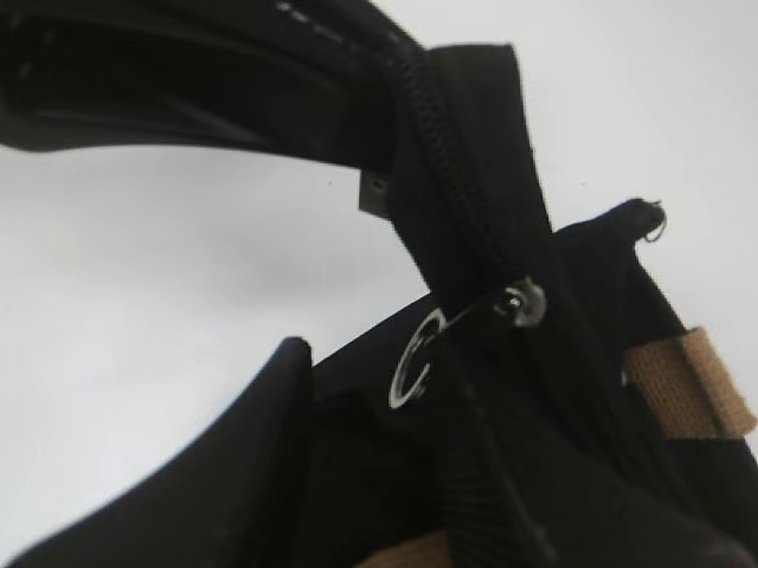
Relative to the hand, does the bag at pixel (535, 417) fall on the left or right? right
